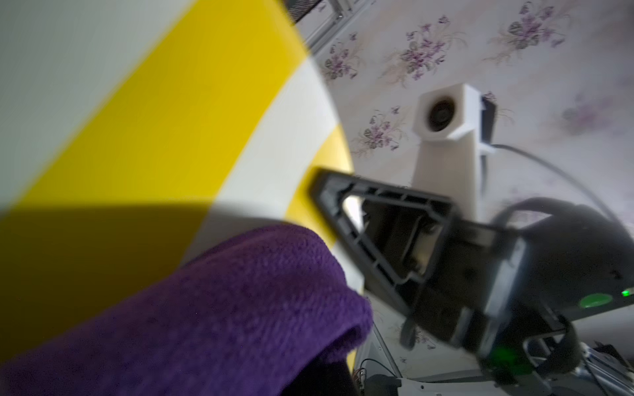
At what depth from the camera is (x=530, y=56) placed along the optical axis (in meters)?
0.509

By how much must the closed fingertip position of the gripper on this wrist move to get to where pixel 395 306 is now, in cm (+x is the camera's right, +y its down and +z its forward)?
(4.2, 0.2, 1.8)

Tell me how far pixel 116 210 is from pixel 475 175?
16.7 centimetres

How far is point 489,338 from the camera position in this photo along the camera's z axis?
0.100 metres

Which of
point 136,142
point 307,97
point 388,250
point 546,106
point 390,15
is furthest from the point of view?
point 390,15

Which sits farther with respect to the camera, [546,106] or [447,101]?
[546,106]

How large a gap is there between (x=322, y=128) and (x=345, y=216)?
0.038 m

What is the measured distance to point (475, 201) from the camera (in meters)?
0.133

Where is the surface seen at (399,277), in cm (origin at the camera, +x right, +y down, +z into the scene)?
(4.5, 4.0, 11.5)

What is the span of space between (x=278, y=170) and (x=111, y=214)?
0.047 metres

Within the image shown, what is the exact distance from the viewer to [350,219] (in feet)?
0.337

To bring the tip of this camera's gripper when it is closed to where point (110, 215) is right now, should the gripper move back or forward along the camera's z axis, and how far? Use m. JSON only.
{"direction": "back", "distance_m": 0.044}

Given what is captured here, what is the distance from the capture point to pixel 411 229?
12.0 cm

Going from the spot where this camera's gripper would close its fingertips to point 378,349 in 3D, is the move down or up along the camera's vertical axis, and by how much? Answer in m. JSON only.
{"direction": "down", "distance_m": 0.420}

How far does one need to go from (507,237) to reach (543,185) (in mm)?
621

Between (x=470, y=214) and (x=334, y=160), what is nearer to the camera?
(x=334, y=160)

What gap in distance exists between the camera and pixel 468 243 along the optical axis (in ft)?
0.391

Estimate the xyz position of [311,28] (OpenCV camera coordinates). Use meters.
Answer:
(-0.003, -0.447, 0.634)

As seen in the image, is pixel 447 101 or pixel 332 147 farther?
pixel 447 101

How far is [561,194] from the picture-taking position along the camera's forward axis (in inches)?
20.57

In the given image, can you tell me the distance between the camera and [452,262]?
11.7 centimetres

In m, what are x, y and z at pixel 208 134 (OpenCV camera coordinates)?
(-0.029, -0.016, 0.060)

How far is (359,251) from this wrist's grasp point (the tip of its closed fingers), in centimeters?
3.5

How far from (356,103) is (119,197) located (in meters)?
0.703

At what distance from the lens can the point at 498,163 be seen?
1.846ft

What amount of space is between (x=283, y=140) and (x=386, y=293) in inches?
3.38

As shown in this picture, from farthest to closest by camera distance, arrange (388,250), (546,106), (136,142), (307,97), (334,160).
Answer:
(546,106) → (388,250) → (334,160) → (307,97) → (136,142)
